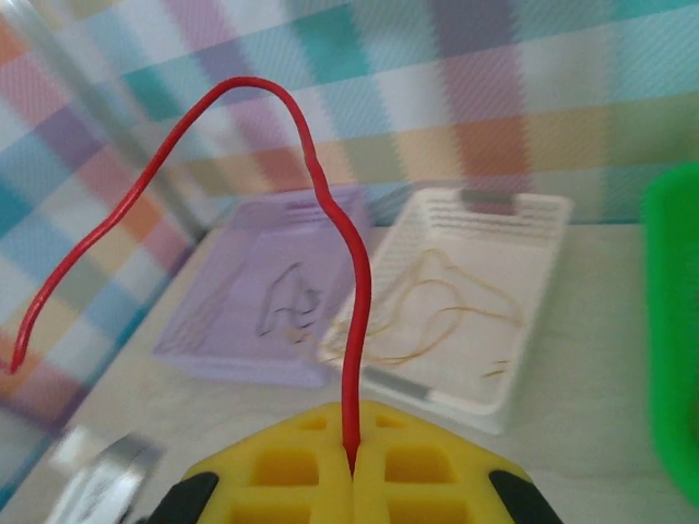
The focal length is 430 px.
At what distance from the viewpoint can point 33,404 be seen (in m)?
0.687

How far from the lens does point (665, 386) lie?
32.9cm

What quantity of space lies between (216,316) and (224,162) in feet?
0.917

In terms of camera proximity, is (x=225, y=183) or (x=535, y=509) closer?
(x=535, y=509)

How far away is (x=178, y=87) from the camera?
682 mm

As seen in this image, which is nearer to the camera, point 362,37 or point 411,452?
point 411,452

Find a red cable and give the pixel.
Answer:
(355, 328)

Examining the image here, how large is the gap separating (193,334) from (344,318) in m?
0.283

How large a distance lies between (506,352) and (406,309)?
14.5 cm

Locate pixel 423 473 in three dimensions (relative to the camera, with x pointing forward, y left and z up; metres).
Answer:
(0.073, -0.014, -0.036)

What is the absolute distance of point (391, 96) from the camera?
1.862 feet

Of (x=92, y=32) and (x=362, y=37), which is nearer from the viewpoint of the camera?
(x=362, y=37)

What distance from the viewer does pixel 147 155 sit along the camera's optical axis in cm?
83.2

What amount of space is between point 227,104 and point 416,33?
1.053 ft

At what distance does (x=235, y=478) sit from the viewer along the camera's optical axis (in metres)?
0.063

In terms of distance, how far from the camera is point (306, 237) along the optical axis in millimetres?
784

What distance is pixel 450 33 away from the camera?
0.483m

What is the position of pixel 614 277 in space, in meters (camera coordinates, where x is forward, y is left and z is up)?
(0.513, -0.325, -0.017)
